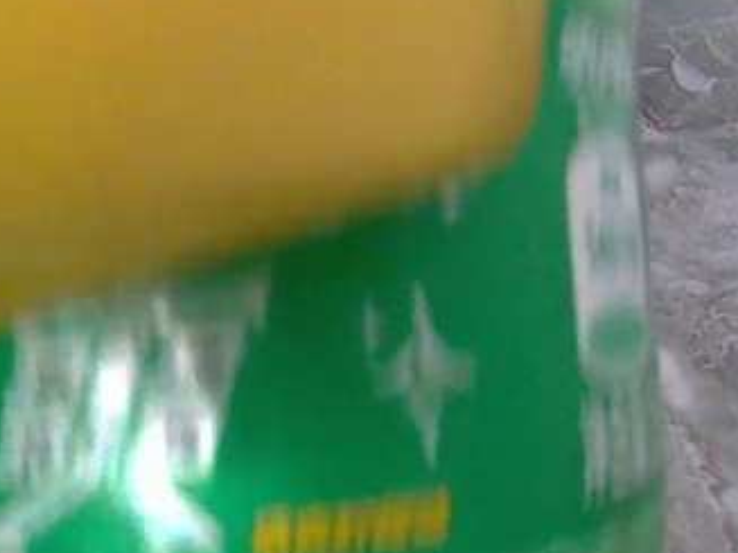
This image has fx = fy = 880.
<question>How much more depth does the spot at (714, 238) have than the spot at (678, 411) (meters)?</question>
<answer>Roughly 0.054 metres</answer>
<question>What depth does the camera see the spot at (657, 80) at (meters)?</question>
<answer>Roughly 0.454 metres</answer>
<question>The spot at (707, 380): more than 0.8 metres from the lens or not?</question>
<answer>No</answer>
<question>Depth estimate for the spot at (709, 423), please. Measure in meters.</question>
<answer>Roughly 0.316 metres</answer>
